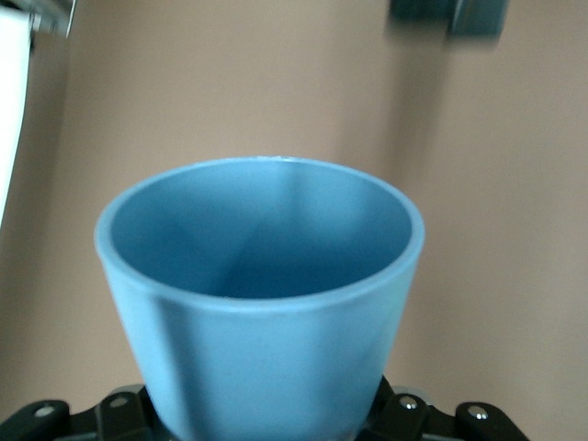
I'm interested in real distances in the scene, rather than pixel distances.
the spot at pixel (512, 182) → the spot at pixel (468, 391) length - 288 mm
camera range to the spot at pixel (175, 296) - 72 mm
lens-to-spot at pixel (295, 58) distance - 477 mm
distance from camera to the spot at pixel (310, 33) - 477 mm
